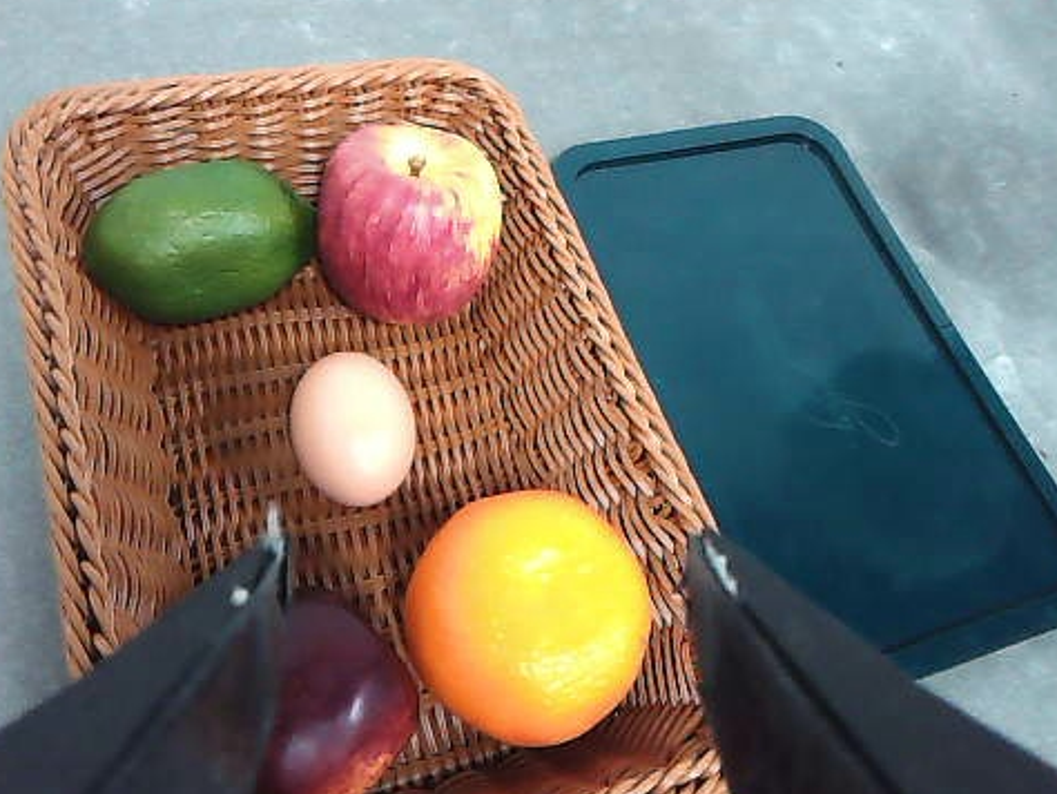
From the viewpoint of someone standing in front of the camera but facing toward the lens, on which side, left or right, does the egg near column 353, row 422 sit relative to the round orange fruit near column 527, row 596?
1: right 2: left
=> 1
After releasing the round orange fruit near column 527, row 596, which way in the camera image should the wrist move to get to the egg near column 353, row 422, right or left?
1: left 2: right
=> 1
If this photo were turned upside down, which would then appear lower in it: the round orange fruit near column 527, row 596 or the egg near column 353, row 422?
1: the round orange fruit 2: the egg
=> 2
